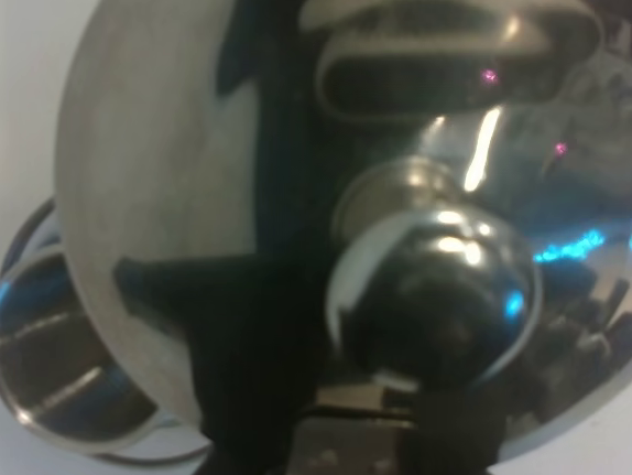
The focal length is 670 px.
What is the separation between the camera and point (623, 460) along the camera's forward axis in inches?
8.35

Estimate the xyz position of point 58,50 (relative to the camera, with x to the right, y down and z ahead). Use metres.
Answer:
(-0.086, -0.063, 0.226)

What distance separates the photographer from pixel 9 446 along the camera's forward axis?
0.815ft

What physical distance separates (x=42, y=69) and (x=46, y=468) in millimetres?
142

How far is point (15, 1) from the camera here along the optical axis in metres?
0.23

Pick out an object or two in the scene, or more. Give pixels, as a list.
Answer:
- cup (54,352)

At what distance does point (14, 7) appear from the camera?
0.23 meters

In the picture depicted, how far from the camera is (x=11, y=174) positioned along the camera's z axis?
23.4cm

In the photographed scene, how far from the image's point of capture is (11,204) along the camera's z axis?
0.772 ft

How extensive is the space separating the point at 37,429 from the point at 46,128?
0.333ft

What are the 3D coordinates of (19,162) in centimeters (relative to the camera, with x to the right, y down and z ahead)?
(-10.2, -2.6, 23.3)

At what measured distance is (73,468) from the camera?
245 mm

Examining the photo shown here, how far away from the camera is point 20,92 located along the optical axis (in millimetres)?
230
